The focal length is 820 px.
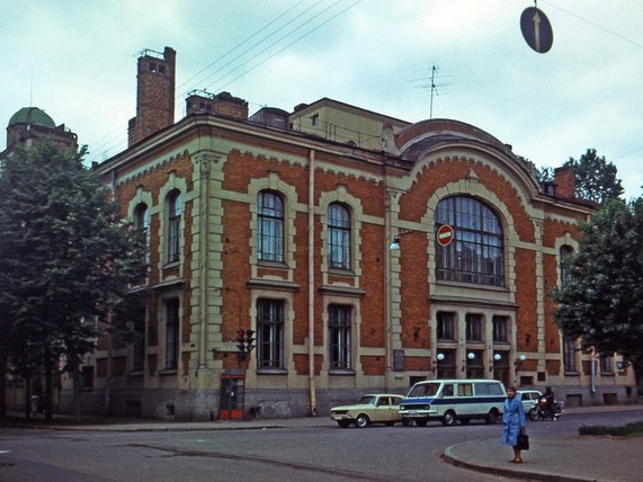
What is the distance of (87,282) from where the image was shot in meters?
31.2

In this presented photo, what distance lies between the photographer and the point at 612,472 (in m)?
14.3

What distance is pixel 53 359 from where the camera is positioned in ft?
109

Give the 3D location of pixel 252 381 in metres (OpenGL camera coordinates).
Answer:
(-2.78, -5.68, -33.21)

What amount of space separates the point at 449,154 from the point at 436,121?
6.58 ft

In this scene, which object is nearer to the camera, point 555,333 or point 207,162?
point 207,162

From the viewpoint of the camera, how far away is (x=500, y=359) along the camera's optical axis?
42880 mm

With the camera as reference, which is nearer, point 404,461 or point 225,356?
point 404,461

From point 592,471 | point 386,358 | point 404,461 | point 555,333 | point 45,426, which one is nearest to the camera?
point 592,471

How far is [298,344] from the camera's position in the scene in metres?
34.9

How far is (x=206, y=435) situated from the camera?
976 inches

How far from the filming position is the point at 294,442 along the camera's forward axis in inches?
856

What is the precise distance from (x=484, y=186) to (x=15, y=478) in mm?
33757

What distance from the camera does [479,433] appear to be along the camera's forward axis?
1029 inches

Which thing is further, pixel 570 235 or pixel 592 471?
pixel 570 235

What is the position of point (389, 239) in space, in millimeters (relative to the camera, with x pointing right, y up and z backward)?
(3198, 80, -38762)

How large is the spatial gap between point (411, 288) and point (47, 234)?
55.5ft

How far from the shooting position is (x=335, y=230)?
3759 centimetres

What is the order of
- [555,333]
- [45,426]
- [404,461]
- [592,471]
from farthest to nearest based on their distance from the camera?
1. [555,333]
2. [45,426]
3. [404,461]
4. [592,471]

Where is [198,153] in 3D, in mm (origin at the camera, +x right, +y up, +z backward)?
(-5055, 3595, -33782)

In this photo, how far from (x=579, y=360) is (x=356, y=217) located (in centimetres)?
1815

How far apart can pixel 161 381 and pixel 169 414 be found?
169 centimetres

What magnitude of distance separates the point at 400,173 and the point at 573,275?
15.7 m
